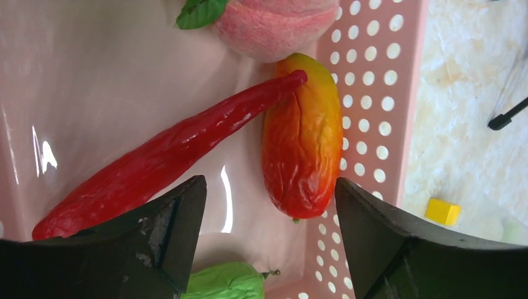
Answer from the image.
[request] How far would my fingertips travel in a straight line to get to the red chili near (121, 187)? Say it as you would aloud.
[reply] Seventy-seven millimetres
[request] Along the approach direction, how far must the gripper still advance to reach the pink peach? Say it as you would aloud.
[reply] Forty-five millimetres
[request] What's the sideways correction so the jaws line up with the pink peach? Say it as you would aloud.
[reply] Left one millimetre
